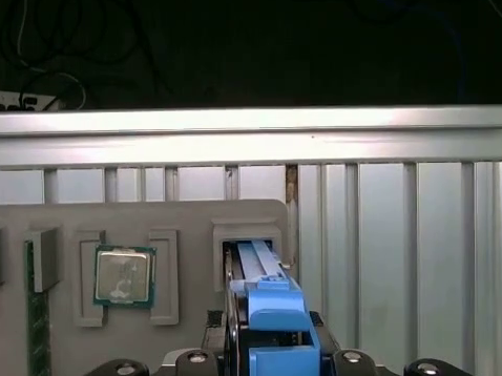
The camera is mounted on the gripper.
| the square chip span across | 4 cm. |
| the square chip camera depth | 25 cm. |
